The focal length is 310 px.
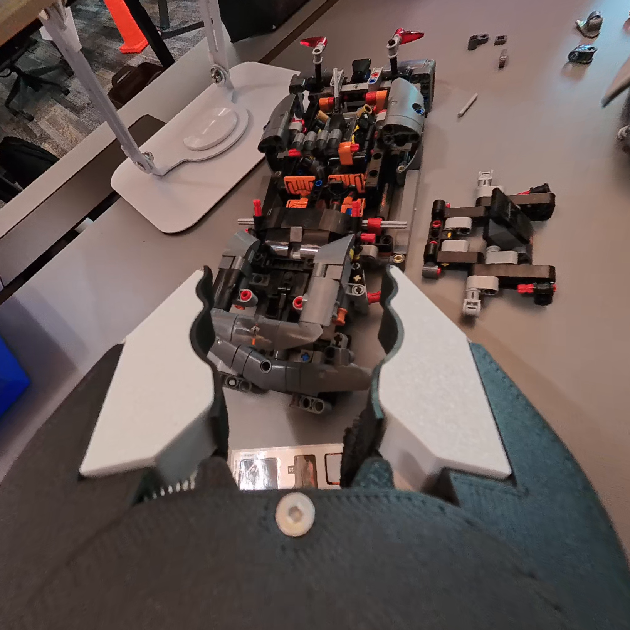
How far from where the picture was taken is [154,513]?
5.0 centimetres

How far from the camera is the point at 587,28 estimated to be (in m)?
0.241

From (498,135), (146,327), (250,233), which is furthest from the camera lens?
(498,135)

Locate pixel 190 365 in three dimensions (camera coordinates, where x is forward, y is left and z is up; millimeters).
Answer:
(80, 33, -13)

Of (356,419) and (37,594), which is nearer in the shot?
(37,594)

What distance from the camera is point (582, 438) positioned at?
0.148 metres

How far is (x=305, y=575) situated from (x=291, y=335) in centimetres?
10.2

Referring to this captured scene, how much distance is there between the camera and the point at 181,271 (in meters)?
0.251

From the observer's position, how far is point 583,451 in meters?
0.146

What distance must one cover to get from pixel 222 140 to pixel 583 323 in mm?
320

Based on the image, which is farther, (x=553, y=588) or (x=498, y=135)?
(x=498, y=135)

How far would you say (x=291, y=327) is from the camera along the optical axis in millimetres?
144

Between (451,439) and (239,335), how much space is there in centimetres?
10.7

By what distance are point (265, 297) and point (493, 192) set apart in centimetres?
13.3

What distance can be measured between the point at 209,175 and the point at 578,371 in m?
0.309

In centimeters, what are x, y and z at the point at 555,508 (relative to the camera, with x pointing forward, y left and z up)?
(5.8, -4.1, -3.3)

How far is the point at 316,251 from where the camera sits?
17.6cm

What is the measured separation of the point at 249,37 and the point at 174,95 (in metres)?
0.128

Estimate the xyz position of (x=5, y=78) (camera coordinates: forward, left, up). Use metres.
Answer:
(2.954, 3.290, 2.520)

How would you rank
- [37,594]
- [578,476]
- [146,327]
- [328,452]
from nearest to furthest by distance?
[37,594] < [578,476] < [146,327] < [328,452]

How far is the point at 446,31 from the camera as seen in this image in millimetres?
291

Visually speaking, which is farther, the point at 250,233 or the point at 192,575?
the point at 250,233

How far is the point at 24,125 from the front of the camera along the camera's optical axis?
247.1 cm
